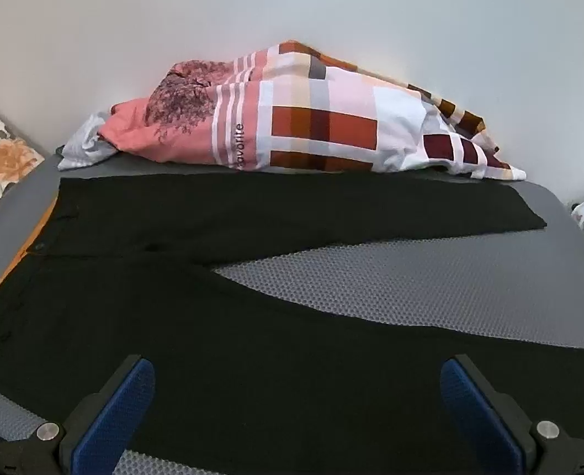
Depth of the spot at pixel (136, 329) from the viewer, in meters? 0.318
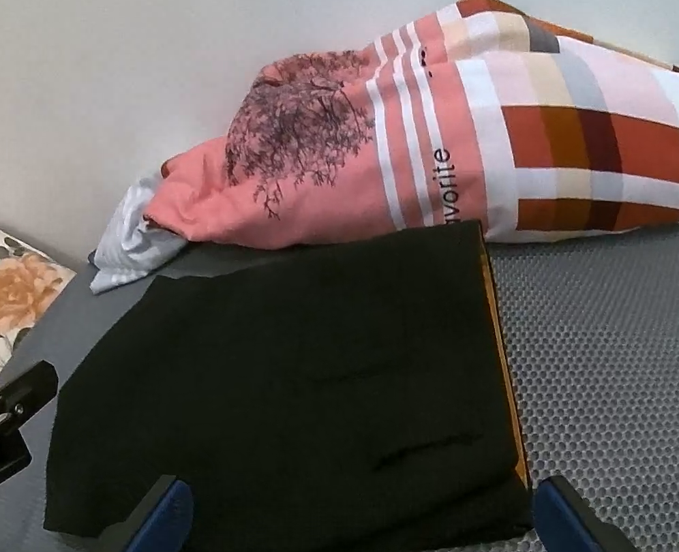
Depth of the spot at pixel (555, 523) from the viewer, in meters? 0.082
